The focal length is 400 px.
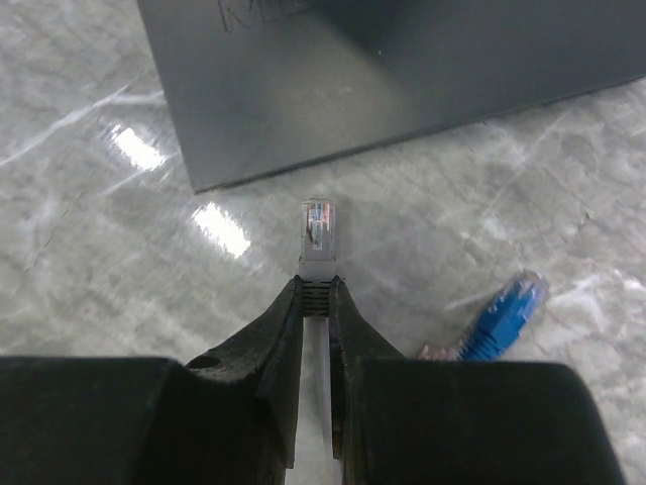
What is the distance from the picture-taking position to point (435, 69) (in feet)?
0.395

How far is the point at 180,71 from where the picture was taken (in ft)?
0.401

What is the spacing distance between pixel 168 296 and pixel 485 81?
5.47 inches

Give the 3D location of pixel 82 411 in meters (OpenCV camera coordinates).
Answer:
(-0.020, 0.014, 0.031)

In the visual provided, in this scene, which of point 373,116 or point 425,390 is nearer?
point 425,390

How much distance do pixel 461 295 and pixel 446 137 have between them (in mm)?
61

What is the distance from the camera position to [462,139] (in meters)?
0.148

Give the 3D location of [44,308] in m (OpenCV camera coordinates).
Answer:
(-0.118, 0.028, 0.162)

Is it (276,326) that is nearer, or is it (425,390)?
(425,390)

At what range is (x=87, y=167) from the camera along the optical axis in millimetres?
153

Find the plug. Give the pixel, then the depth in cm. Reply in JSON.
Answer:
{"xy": [317, 227], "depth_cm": 14.4}

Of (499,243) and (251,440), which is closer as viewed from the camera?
(251,440)

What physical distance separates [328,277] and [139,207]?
0.259 ft

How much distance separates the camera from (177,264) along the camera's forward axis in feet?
0.517

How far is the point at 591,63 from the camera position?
119 millimetres

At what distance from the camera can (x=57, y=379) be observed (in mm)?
33

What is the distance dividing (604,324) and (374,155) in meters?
0.113

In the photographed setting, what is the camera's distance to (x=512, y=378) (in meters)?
0.033
